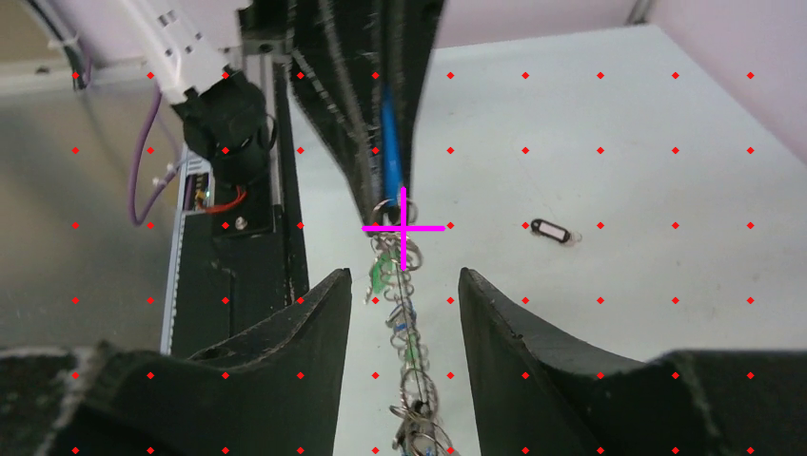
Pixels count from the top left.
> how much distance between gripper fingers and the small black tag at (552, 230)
15.5 in
